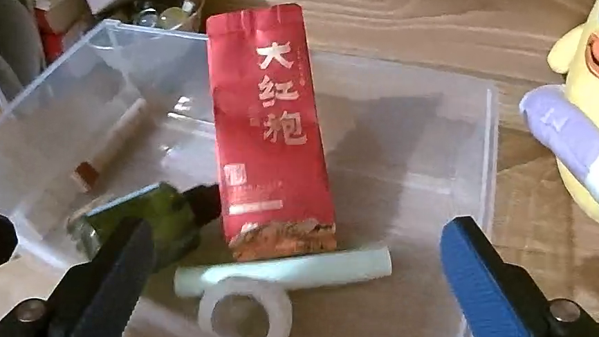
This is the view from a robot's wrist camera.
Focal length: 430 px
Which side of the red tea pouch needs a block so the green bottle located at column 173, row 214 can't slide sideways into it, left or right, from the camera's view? left
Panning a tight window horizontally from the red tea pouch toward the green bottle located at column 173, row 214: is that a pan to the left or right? left
